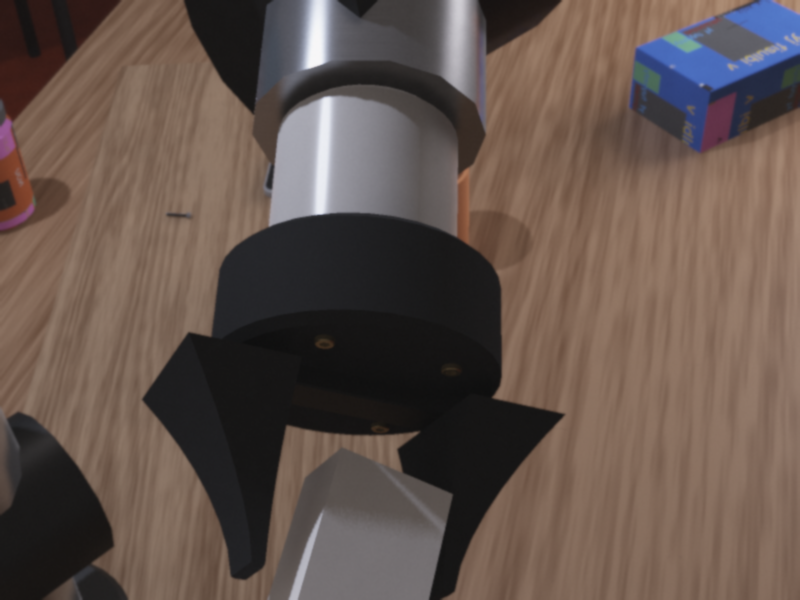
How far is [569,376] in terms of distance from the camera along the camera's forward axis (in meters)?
0.84

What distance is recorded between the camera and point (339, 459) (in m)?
0.28

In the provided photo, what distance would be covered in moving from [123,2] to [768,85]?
2.303ft

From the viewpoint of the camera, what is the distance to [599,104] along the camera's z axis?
1114 mm

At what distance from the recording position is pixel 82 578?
68.5cm

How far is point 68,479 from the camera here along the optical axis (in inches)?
22.73

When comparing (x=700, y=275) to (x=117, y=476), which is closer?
(x=117, y=476)

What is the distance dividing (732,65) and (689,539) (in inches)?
18.94

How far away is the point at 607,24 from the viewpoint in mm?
1229

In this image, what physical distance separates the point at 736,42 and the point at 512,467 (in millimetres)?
863

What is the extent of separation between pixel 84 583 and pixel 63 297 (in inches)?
12.16

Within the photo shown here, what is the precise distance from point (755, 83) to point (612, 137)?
0.13 metres

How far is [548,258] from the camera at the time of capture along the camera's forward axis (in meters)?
0.94

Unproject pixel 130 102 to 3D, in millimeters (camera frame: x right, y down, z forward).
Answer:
(-264, -193, 1143)

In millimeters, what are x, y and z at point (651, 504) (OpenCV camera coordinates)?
(163, 132, 756)

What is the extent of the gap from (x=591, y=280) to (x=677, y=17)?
44.5 cm

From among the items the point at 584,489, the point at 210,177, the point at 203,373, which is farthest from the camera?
the point at 210,177

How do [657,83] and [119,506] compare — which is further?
[657,83]

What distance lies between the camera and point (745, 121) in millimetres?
1059

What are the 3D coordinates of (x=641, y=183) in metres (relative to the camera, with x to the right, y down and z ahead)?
(0.210, -0.101, 1.017)

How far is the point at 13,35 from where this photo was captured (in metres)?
2.75

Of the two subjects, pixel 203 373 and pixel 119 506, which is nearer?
pixel 203 373

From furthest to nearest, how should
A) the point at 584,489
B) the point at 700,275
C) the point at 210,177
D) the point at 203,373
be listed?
the point at 210,177, the point at 700,275, the point at 584,489, the point at 203,373
